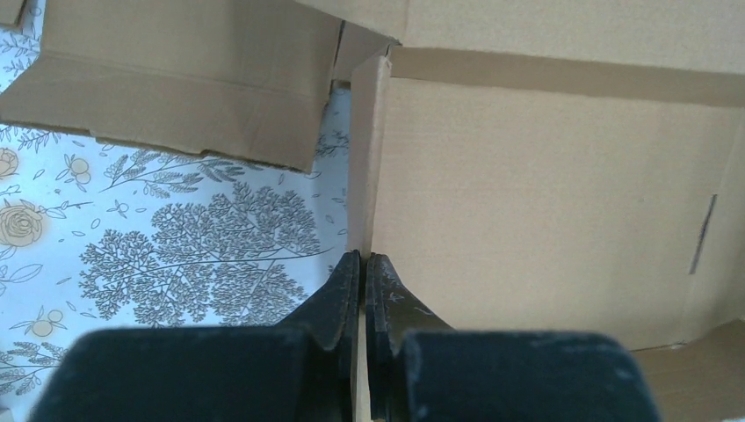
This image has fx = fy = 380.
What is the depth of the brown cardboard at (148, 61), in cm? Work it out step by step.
Real span ≈ 17.5 cm
Edges: (42, 45), (327, 90)
Span in pixels = √((327 - 42)² + (90 - 45)²) = 289 px
Depth = focal length · real span / span in pixels = 380 · 17.5 / 289 = 23.0 cm
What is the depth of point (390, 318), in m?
0.083
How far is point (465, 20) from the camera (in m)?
0.144
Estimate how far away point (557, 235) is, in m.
0.237
